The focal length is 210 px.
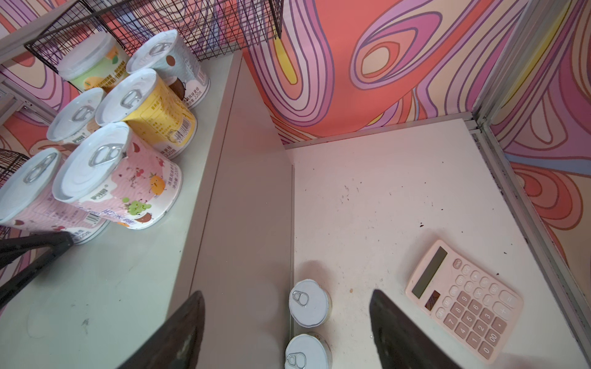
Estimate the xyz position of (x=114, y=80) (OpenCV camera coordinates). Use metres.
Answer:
(-0.212, -0.123, 0.261)

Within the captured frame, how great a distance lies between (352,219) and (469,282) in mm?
224

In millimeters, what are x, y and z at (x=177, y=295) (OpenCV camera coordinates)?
(-83, 82, 164)

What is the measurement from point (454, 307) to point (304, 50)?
21.63 inches

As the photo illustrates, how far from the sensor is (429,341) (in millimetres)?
64

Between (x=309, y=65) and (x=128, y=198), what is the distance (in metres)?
0.466

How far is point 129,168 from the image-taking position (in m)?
0.167

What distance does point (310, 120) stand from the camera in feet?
2.026

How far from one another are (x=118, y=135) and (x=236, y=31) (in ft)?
1.252

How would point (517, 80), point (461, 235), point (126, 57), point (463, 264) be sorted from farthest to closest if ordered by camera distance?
point (517, 80) > point (461, 235) > point (463, 264) > point (126, 57)

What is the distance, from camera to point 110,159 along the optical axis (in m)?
0.164

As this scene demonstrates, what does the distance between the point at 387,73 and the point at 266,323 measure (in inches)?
21.76

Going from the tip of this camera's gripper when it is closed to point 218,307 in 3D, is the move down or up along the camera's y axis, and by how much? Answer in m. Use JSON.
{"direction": "down", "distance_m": 0.065}

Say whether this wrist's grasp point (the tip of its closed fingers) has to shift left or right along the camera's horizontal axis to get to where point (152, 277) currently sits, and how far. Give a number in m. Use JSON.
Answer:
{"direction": "left", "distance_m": 0.108}

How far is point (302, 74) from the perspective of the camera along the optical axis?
513mm

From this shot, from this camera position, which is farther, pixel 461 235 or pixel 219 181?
pixel 461 235

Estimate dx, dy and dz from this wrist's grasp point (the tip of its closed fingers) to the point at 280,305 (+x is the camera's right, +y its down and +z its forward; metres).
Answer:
(-0.004, 0.162, 0.292)

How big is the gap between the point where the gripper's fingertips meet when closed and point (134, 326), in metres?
0.138

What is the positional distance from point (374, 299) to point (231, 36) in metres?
0.525

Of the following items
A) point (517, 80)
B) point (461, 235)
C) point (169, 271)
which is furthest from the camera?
point (517, 80)

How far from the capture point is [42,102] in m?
0.628

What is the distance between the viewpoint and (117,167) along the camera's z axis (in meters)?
0.160

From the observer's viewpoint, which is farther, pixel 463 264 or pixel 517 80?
pixel 517 80

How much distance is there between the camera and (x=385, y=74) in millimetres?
496

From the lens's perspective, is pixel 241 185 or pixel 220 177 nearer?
pixel 220 177

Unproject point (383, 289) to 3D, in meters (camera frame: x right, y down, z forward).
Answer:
(0.198, 0.197, 0.411)

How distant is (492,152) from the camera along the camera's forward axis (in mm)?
497
